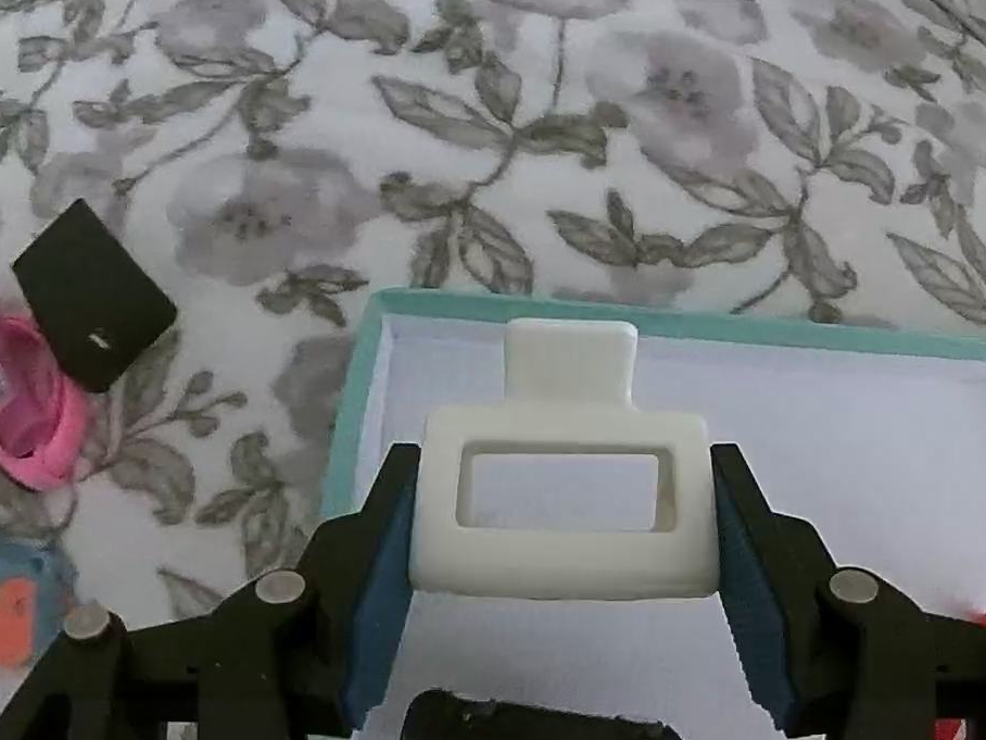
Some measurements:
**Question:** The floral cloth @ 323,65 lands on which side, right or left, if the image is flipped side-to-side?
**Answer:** right

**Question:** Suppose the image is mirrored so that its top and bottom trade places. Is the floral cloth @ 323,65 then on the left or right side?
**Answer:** left

